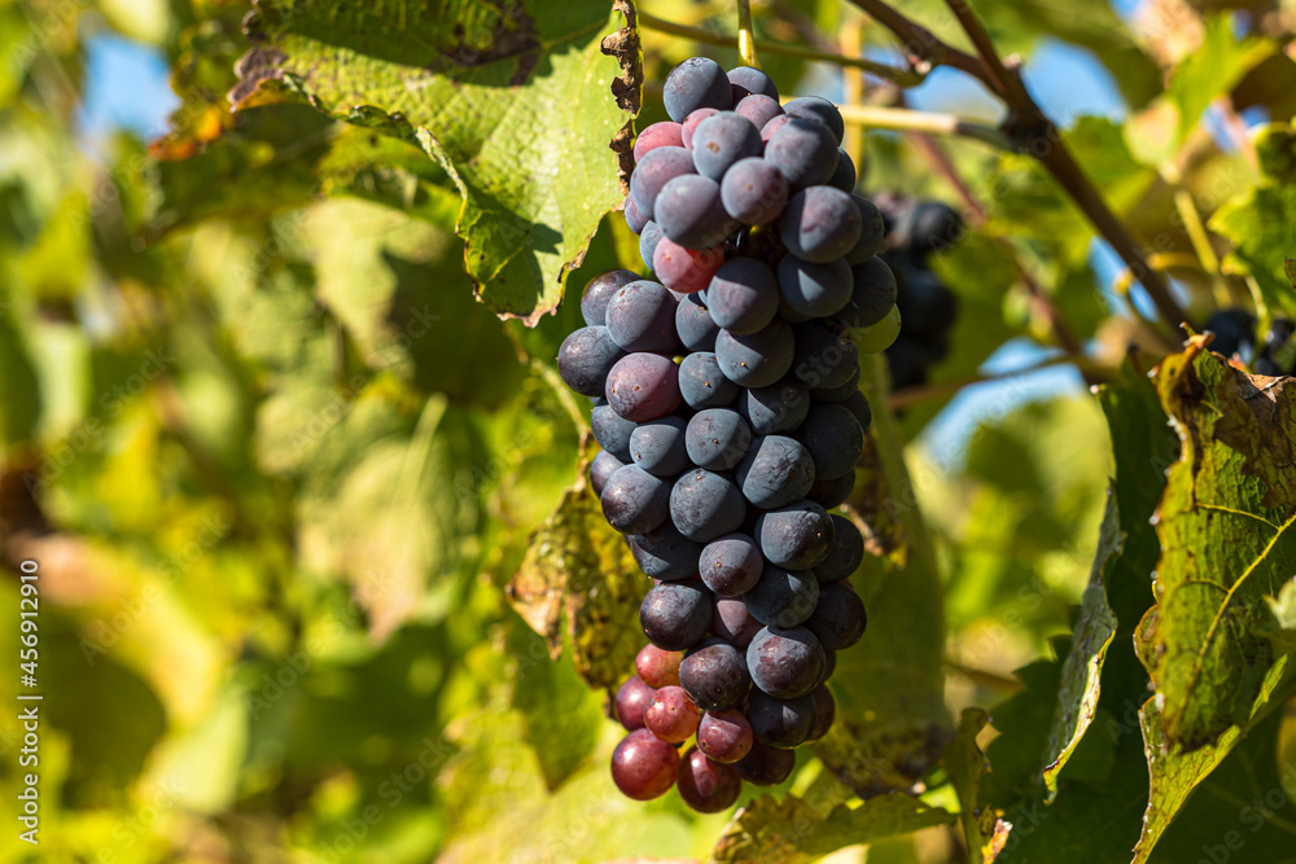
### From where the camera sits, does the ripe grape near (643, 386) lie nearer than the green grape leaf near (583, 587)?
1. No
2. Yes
2

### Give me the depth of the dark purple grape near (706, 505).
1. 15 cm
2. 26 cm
2

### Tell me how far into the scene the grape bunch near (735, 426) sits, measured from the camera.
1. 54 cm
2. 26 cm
2

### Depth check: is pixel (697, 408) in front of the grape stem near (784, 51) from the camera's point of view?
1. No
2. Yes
2

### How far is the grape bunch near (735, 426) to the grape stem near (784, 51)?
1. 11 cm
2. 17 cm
1

